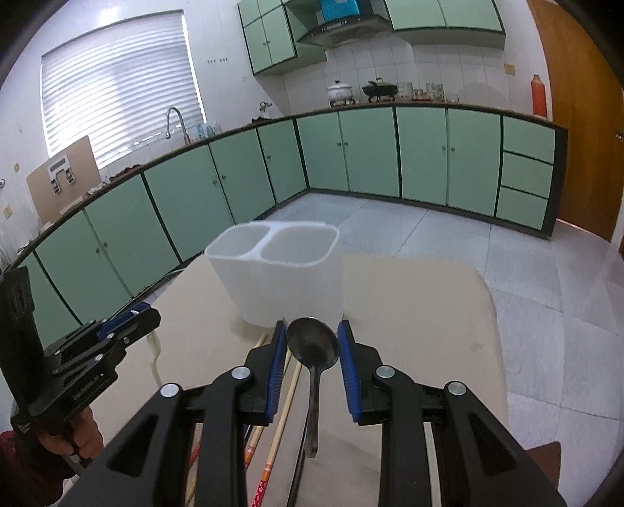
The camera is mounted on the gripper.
Query: How far away does the metal spoon at 313,351 sit from the point where this was shot? [millimetres]
Result: Roughly 120 millimetres
Query: I need to know: is the surface at 507,256 nearer the camera than the surface at 300,84 is? (Y/N)
Result: Y
Query: How far away from the viewer does the surface at 289,181 sit? [millimetres]
Result: Roughly 2016 millimetres
Query: How far back from the lens is the surface at 449,258? [millimetres]
Result: Roughly 1103 millimetres
Query: Checking: how far is the surface at 162,180 from my camera right now? [millimetres]
Result: Roughly 1191 millimetres
